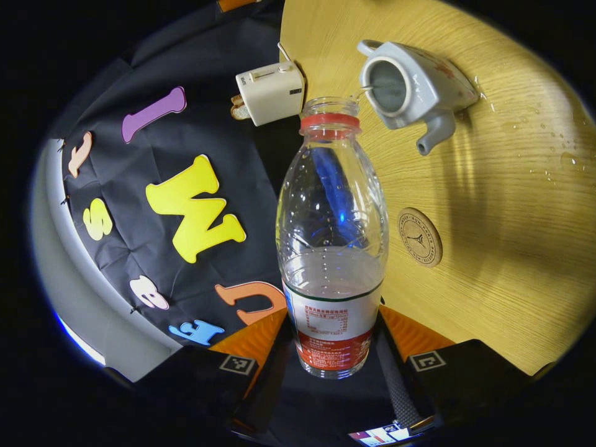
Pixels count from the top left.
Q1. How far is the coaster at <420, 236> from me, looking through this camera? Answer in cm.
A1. 22.9 centimeters.

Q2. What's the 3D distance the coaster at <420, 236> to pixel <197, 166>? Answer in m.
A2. 0.716 meters.

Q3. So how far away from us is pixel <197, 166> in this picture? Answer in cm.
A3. 63.2 centimeters.

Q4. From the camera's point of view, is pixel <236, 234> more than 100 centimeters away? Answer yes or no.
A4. No.

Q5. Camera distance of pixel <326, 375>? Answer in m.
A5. 0.111 meters.

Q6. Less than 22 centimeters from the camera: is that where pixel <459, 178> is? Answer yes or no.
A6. Yes.

